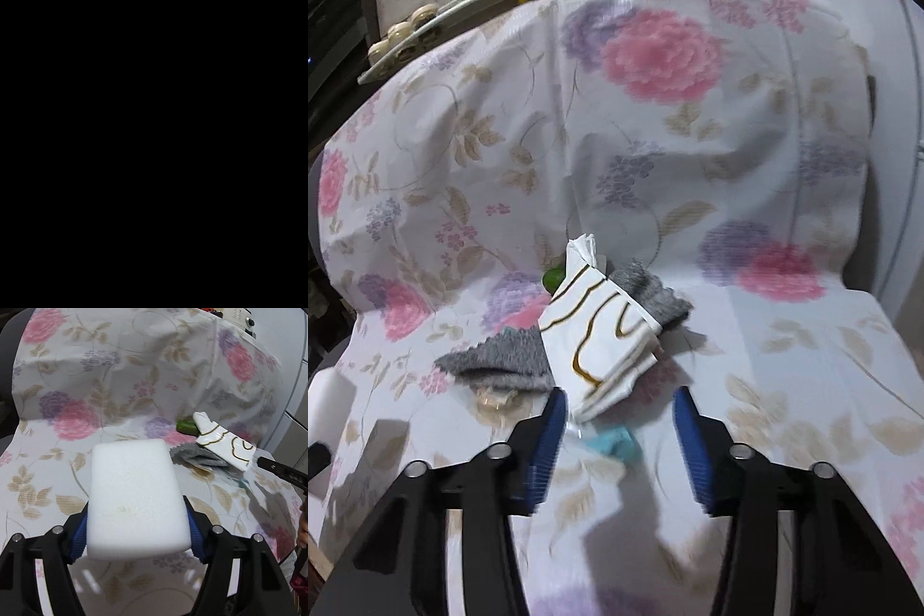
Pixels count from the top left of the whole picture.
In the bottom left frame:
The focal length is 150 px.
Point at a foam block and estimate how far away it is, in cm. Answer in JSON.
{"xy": [135, 499], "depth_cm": 9.8}
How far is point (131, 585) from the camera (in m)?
0.116
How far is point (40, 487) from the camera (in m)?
0.193
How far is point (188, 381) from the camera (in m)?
0.290
